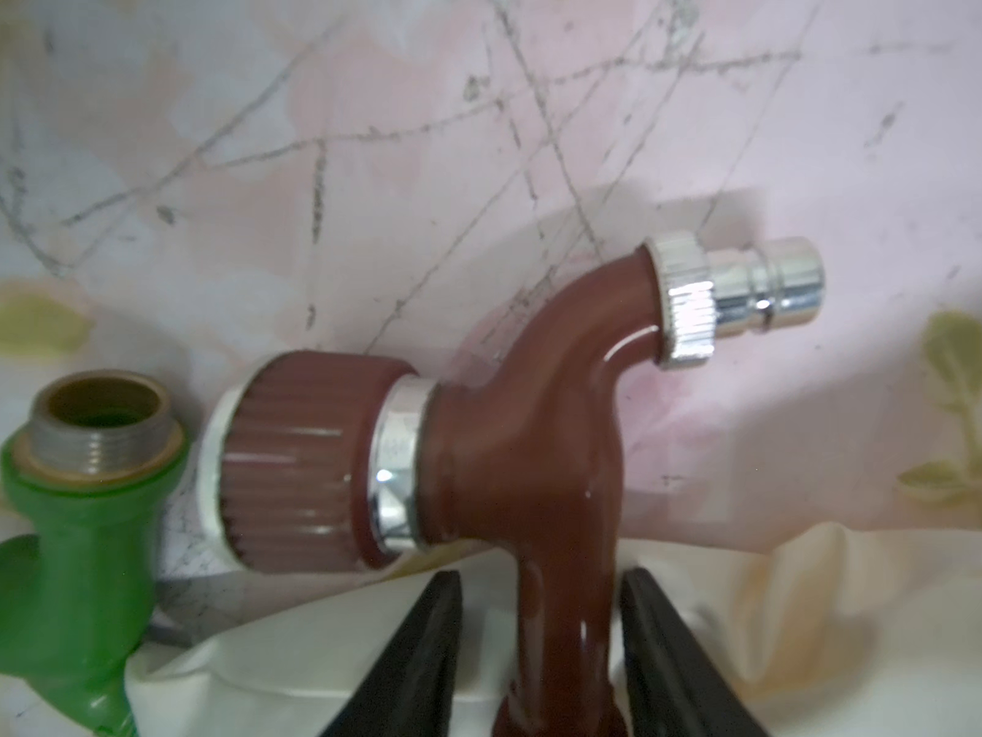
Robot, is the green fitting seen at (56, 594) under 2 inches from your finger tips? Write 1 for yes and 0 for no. 0
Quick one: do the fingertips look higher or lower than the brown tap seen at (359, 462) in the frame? lower
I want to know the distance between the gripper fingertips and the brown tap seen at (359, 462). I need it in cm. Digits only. 5.3
